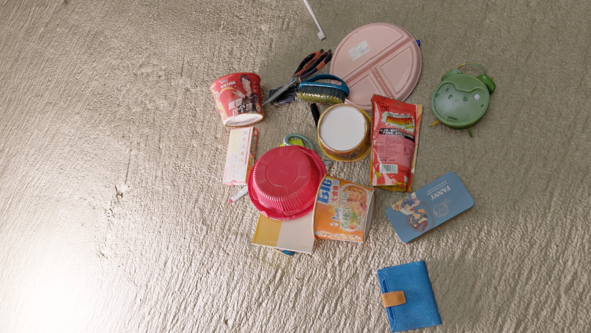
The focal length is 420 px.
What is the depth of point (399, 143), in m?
0.905
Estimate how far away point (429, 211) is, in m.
0.862
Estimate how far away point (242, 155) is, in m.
1.114
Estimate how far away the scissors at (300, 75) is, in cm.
109.9
